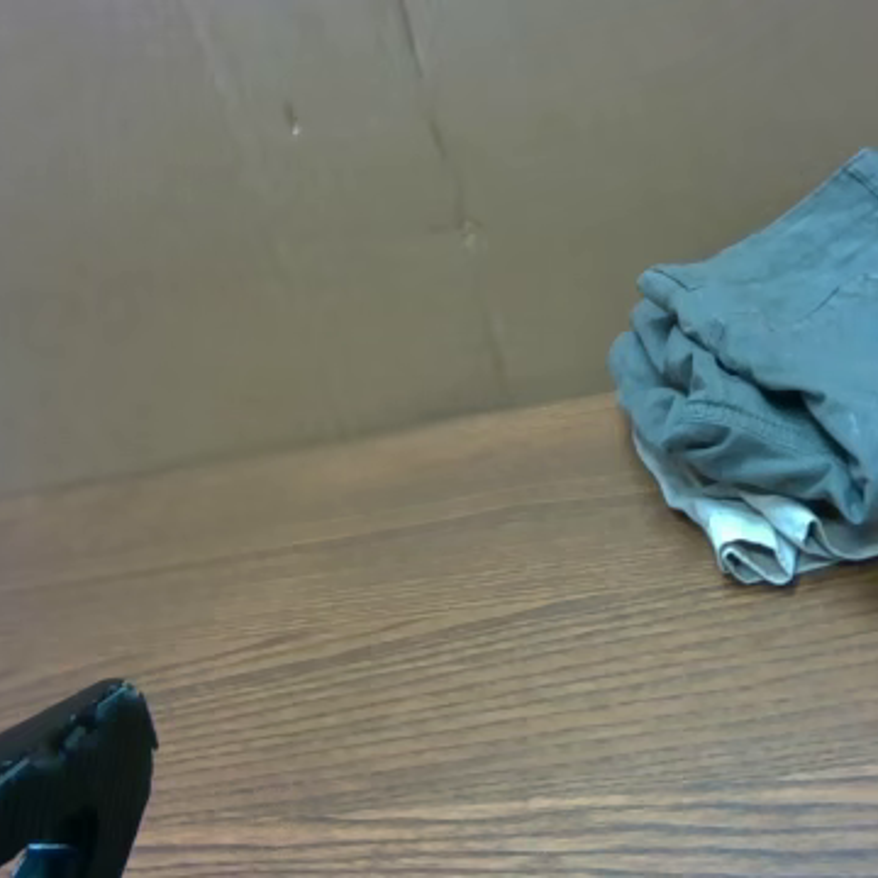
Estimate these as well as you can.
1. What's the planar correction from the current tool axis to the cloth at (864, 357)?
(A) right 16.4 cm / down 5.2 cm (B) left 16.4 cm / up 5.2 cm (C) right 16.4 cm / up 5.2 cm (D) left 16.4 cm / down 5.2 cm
A
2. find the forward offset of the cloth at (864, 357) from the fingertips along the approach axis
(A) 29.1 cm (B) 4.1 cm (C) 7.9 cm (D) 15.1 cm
A
